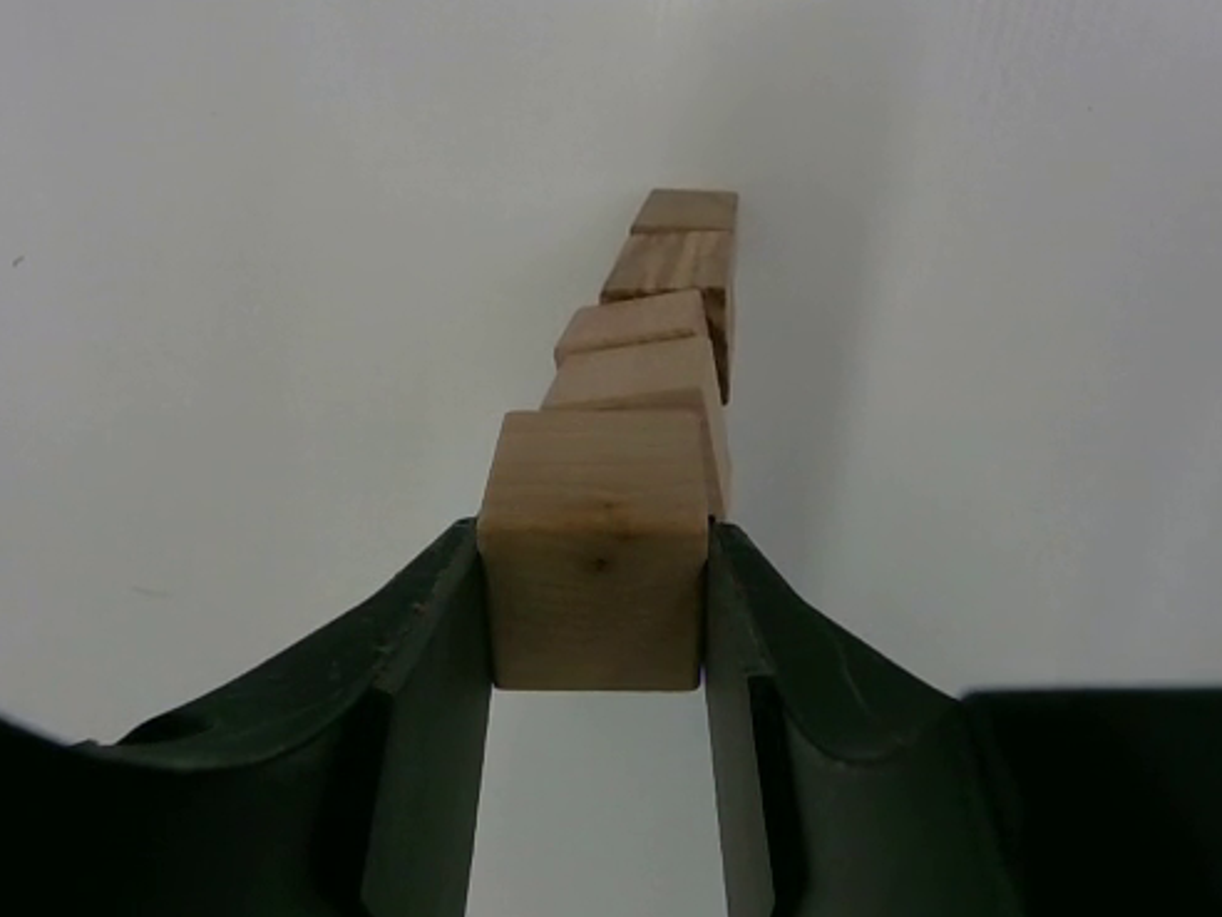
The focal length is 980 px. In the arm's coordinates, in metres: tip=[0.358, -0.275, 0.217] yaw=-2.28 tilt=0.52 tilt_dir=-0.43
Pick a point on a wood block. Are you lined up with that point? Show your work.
Wood block: pixel (597, 580)
Spot straight below the gripper: (598, 541)
Gap right in the image ≈ 0.004 m
Gap up in the image ≈ 0.005 m, ignoring height (the point only appears below the landing spot because of the viewpoint)
Image right, in the arm's axes = (cos(yaw), sin(yaw)) = (cos(-2.28), sin(-2.28)) = (-0.651, -0.759)
Image up, in the arm's axes = (-sin(yaw), cos(yaw)) = (0.759, -0.651)
Move = gap right × image right + gap up × image up = 0.004 × (-0.651, -0.759) + 0.005 × (0.759, -0.651) = (0.001, -0.006) m
Goal = tip + move = (0.358, -0.275) + (0.001, -0.006) = (0.359, -0.281) m
Distance to move = √(0.001² + (-0.006)²) = 0.006 m
Lined up (within 0.02 m)? 0.006 < 0.02, so yes
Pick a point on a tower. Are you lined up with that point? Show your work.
Tower: pixel (671, 309)
Spot straight below the gripper: (598, 541)
Gap right in the image ≈ 0.001 m
Gap up in the image ≈ 0.017 m
Image right, in the arm's axes = (cos(yaw), sin(yaw)) = (cos(-2.28), sin(-2.28)) = (-0.651, -0.759)
Image up, in the arm's axes = (-sin(yaw), cos(yaw)) = (0.759, -0.651)
Move = gap right × image right + gap up × image up = 0.001 × (-0.651, -0.759) + 0.017 × (0.759, -0.651) = (0.012, -0.012) m
Goal = tip + move = (0.358, -0.275) + (0.012, -0.012) = (0.370, -0.287) m
Distance to move = √(0.012² + (-0.012)²) = 0.017 m
Lined up (within 0.02 m)? 0.017 < 0.02, so yes
